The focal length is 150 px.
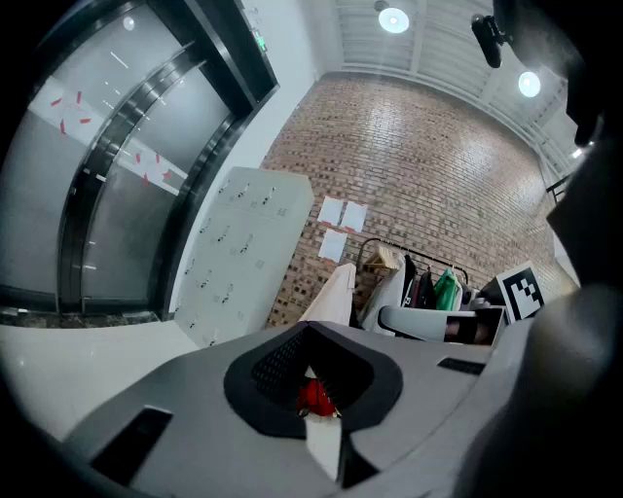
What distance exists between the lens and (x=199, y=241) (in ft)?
4.179

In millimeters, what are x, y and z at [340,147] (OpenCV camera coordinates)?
(405, -1299, 1706)

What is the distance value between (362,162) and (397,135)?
813 millimetres

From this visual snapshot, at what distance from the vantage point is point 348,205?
4.951 feet

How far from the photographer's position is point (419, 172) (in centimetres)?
144.3

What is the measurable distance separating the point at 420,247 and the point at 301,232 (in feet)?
4.090

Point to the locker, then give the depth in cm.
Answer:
(243, 254), 114.5 cm

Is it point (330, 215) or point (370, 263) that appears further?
point (330, 215)

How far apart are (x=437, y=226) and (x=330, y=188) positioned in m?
1.271

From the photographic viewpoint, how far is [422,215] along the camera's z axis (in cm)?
134.3

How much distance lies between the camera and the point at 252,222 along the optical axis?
1193mm

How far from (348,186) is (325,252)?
2.624ft

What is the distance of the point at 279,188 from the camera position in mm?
1216

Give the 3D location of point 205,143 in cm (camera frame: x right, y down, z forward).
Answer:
(-111.8, -110.4, 119.5)

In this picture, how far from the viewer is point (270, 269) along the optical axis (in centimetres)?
114.1

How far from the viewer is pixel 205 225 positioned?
1301 mm

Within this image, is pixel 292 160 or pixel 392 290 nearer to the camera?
pixel 392 290
